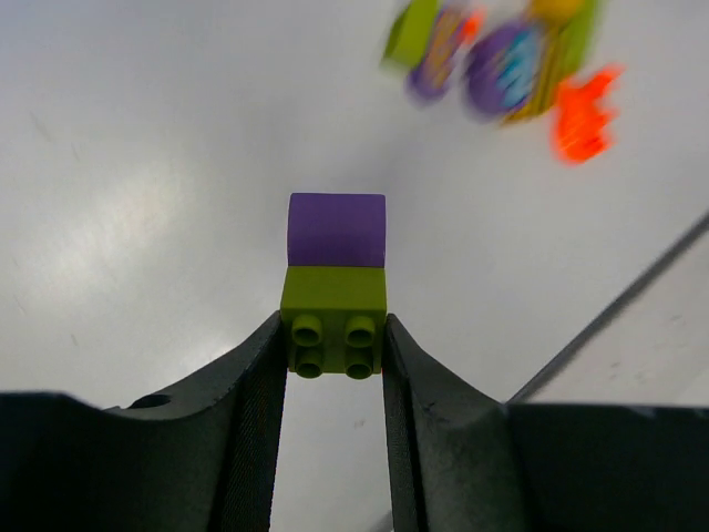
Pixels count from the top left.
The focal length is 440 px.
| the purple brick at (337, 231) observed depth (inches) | 5.5 |
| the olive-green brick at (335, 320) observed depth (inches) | 5.0 |
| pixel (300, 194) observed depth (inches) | 5.7 |
